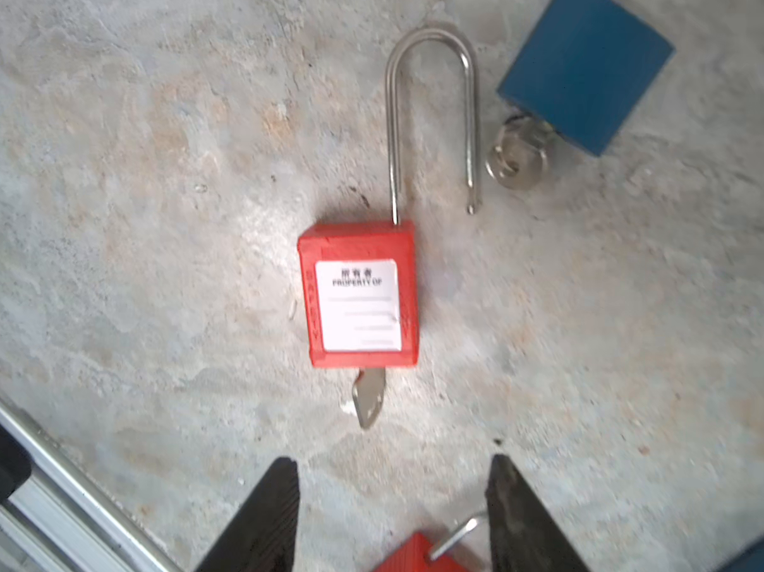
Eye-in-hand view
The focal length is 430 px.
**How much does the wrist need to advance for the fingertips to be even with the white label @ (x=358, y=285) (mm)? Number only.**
60

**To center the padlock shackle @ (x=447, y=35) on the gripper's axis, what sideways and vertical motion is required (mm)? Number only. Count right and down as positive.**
[23, -81]

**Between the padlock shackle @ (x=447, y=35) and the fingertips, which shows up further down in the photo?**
the fingertips

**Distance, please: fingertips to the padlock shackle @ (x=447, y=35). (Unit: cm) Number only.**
11.9

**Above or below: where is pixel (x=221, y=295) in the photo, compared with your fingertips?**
above

